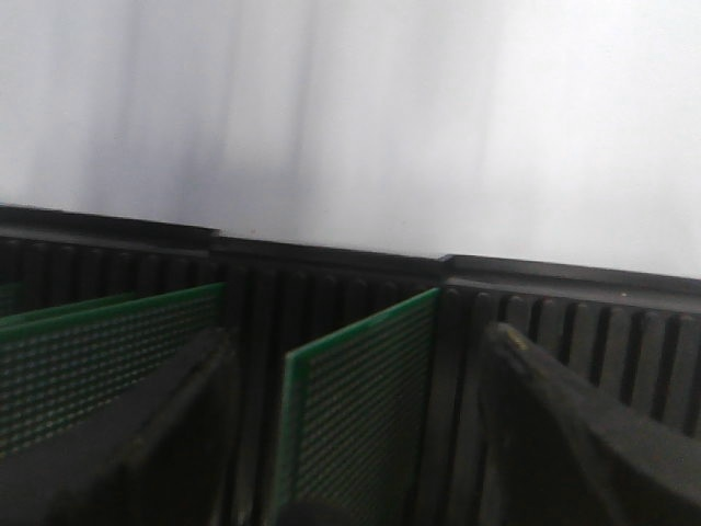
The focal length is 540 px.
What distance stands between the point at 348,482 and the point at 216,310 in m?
0.069

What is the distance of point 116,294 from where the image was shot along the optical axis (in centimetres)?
17.0

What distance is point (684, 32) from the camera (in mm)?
186

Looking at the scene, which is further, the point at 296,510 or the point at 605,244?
the point at 605,244

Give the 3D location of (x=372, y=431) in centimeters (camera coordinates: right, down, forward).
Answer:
(0.5, 4.7, 13.1)

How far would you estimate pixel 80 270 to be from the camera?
0.172 meters

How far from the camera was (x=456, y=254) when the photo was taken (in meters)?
0.194

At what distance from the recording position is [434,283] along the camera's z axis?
0.531 ft

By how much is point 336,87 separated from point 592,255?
110 mm

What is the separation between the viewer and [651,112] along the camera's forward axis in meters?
0.187

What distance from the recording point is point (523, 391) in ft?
0.303

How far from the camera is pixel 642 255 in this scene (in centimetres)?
18.7

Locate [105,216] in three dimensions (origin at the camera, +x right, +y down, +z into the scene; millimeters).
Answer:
(-94, -8, 206)

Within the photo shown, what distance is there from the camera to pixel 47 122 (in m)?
0.212

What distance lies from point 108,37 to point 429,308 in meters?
0.162

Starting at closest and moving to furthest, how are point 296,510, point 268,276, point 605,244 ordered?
point 296,510
point 268,276
point 605,244

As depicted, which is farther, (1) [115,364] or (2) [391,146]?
(2) [391,146]

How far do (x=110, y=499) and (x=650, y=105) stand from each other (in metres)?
0.196

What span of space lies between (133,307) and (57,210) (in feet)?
0.323

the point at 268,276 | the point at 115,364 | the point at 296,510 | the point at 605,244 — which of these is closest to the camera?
the point at 296,510

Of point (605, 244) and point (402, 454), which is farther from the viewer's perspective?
point (605, 244)

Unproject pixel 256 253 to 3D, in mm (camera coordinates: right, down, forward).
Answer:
(-32, 5, 183)
